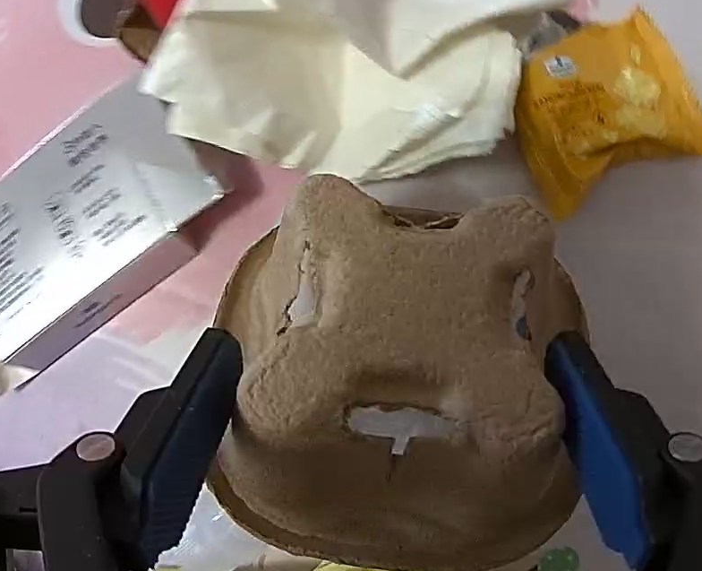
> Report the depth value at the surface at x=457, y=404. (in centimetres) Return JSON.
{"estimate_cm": 9.9}
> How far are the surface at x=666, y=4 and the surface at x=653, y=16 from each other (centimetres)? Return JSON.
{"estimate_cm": 1.5}
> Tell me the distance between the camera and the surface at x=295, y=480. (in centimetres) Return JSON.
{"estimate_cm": 10.3}
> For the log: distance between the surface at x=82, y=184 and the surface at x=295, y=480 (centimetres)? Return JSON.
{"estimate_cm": 14.8}
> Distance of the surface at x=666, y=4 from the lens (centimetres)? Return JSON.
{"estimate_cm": 22.8}
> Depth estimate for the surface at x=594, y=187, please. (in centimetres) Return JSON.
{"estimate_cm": 21.7}
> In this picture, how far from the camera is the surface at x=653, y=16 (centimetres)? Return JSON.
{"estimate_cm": 22.7}
